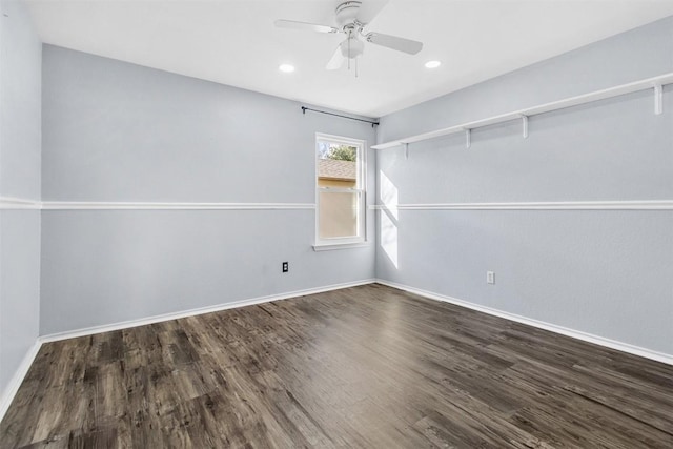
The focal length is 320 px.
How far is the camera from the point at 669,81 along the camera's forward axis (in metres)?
2.17

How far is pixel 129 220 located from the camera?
2947 millimetres

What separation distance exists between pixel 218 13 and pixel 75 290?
2.53 m

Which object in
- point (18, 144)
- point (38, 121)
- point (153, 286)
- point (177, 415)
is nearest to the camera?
point (177, 415)

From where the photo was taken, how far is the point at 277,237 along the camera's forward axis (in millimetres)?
3842

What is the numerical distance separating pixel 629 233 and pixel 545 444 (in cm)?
185

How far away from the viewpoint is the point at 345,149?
4543mm

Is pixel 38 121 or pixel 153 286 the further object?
pixel 153 286

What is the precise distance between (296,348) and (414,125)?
3.07m

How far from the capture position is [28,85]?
222 cm

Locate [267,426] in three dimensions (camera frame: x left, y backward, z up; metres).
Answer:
(0.34, -1.58, -1.01)

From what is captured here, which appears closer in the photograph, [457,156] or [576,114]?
[576,114]

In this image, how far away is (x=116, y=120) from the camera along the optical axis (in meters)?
2.88

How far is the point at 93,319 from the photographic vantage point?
2.78m

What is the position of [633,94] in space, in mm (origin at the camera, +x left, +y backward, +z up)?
(-2227, -2371, 978)

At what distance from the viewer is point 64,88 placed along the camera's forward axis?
2666 millimetres

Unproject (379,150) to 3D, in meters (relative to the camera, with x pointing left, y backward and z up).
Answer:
(-0.63, -4.66, 1.08)

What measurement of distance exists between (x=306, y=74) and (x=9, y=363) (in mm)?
3100

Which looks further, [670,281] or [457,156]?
[457,156]

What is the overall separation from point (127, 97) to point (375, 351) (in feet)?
10.3

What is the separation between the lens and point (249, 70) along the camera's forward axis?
122 inches

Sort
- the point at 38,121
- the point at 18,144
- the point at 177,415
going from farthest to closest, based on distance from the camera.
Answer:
1. the point at 38,121
2. the point at 18,144
3. the point at 177,415

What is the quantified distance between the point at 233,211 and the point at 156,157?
92 centimetres
